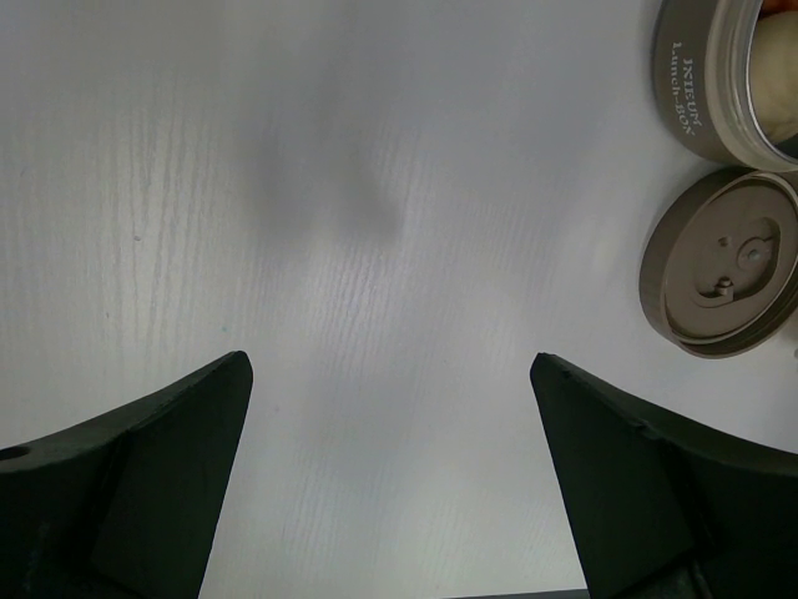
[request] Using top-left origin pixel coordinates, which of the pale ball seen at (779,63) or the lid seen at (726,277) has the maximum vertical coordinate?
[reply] The lid.
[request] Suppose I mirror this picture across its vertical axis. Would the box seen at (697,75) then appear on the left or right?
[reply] Left.
